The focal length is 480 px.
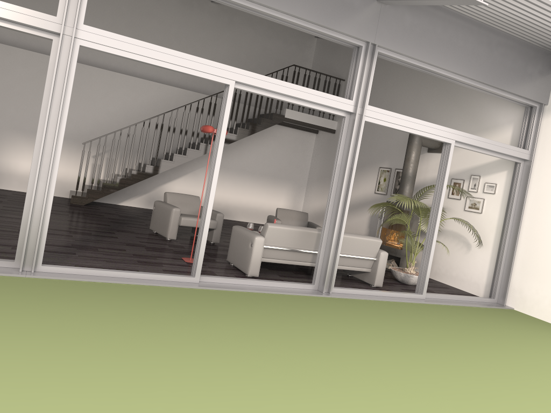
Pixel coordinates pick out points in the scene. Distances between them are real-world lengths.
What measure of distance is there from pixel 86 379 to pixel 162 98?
946cm

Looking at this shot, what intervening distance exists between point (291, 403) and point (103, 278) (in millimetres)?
2567

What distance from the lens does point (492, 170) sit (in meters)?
7.78

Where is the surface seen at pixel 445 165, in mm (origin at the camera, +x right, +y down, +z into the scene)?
(2306, -309, 6478)

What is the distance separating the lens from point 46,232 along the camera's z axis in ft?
14.6

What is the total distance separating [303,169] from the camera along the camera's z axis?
13162mm

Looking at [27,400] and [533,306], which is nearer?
[27,400]

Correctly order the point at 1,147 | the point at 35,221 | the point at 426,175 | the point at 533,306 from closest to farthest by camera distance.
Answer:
the point at 35,221
the point at 533,306
the point at 426,175
the point at 1,147

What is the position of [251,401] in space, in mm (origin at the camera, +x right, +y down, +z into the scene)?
(-137, 1218, 2721)

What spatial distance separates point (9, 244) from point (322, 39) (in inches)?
418

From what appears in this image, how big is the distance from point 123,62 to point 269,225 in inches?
309

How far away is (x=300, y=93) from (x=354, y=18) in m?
1.12

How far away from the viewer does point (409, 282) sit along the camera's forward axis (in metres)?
7.44

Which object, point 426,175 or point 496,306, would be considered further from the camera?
point 426,175

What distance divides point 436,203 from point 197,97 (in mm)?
7078

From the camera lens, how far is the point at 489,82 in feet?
21.4

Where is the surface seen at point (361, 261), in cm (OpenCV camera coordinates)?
(121, 104, 671)

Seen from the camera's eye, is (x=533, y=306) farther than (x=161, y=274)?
Yes

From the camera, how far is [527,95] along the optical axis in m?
6.87

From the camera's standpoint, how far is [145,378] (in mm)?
2766

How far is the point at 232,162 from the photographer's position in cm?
1228

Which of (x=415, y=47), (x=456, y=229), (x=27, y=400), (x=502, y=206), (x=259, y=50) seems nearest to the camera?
(x=27, y=400)

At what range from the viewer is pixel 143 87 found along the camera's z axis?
1117cm
